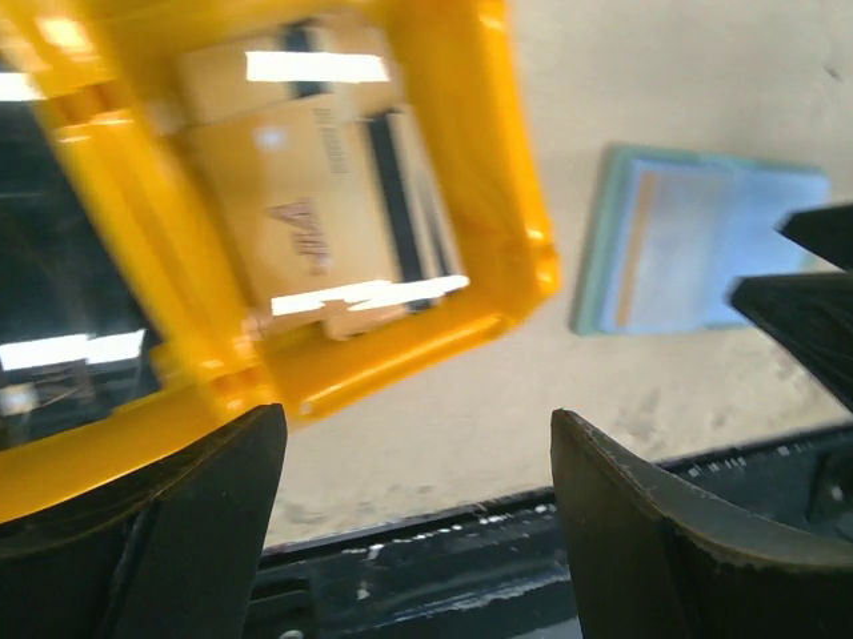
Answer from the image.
Q: the tan credit card located at (285,169), width
Answer in a sentence.
A: The width across the tan credit card located at (285,169) works out to 0.059m.
Q: depth from camera for the tan credit card located at (285,169)
Answer in a sentence.
A: Along the camera's viewing axis, the tan credit card located at (285,169) is 0.216m out.
